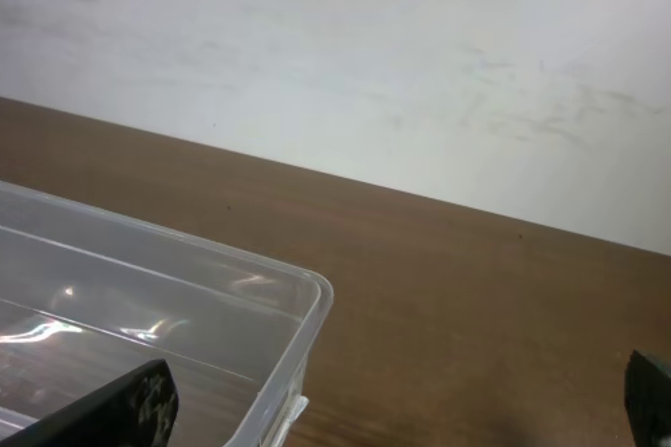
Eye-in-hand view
What side-to-side motion aligns the claw with the container located at <97, 292>?
A) left 19.8 cm
B) right 19.8 cm
A)
How much more must the gripper move forward for its fingers to be level with the container located at <97, 292>?
A) 17.7 cm
B) 25.6 cm
A)
